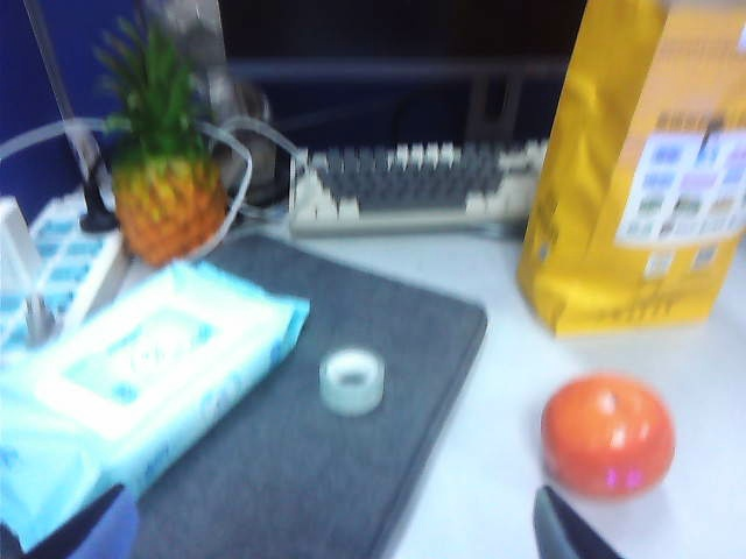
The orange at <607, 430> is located 25.3 cm from the end effector's fingertips.
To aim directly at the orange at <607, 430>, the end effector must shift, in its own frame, down.
